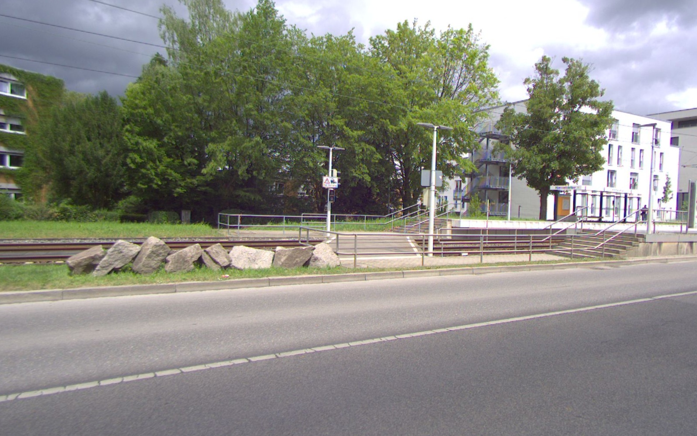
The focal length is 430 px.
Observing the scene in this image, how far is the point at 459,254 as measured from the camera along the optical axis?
45.7ft

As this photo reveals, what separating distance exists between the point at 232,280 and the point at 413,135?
28558mm

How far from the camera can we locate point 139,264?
25.4 ft

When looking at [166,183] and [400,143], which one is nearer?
[166,183]

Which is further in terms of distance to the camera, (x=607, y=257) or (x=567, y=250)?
(x=567, y=250)

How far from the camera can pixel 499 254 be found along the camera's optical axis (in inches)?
566

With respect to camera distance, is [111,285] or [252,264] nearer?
[111,285]

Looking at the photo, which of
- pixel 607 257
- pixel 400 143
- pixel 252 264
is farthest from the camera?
pixel 400 143

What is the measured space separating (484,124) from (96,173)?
144 feet

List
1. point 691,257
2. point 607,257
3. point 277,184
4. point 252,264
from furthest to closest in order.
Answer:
point 277,184 > point 691,257 > point 607,257 > point 252,264

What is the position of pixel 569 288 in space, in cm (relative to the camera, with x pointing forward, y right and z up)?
(864, 444, -136)

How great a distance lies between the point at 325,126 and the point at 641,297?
98.4ft

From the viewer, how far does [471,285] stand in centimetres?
870

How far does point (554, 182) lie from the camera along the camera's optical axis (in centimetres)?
3246

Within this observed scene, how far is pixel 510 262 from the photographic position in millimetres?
11651

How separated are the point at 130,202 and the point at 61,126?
18.9 metres

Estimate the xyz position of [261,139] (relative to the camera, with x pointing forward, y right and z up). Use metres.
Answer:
(33.25, -6.75, 5.86)

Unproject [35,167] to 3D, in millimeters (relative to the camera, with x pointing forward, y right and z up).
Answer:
(33474, -24681, 3835)

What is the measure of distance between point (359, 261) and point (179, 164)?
924 inches

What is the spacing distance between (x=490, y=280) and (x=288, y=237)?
10795mm

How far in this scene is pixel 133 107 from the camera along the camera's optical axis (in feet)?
91.1

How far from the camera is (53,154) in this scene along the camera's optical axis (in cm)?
2634

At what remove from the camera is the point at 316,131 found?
3353 centimetres
